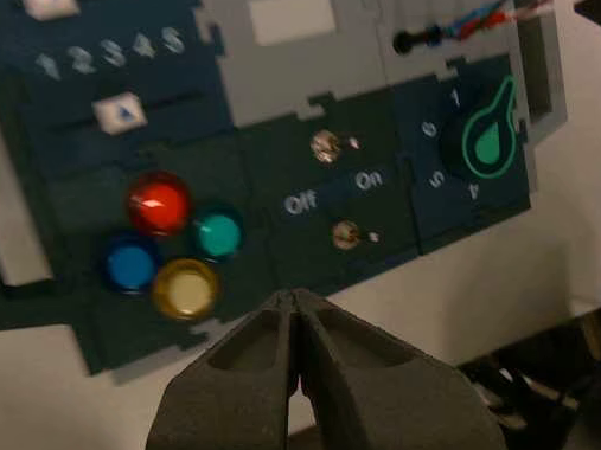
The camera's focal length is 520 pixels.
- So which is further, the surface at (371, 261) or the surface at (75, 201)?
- the surface at (371, 261)
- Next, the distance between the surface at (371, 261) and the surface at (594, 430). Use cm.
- 27cm
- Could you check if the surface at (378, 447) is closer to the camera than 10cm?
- yep
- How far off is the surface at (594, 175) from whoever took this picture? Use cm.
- 53cm
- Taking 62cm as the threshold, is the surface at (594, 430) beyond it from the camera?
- nope
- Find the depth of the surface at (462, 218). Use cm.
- 35cm
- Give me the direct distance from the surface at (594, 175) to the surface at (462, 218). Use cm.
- 27cm
